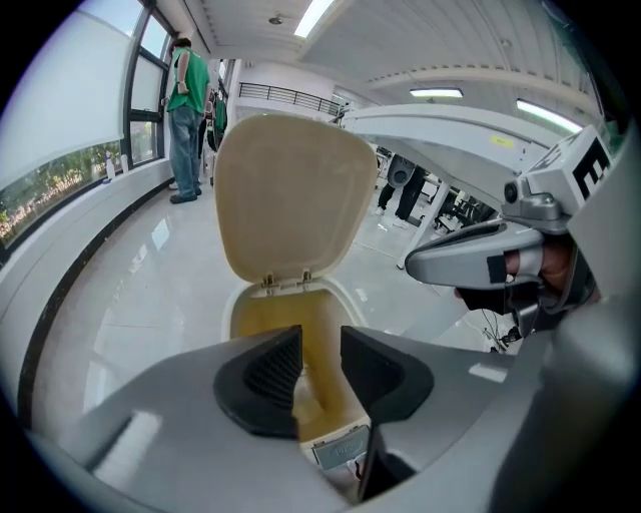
farther from lens, pixel (369, 273) or pixel (389, 262): Pixel (389, 262)
measured depth of pixel (381, 289): 90.3 centimeters
z offset pixel (397, 258) from pixel (259, 279): 99.2 centimeters
depth of pixel (407, 321): 74.4 centimeters
pixel (187, 295) camera depth: 56.4 centimeters
pixel (407, 321) ↔ pixel (187, 295) distance: 113.9 centimeters
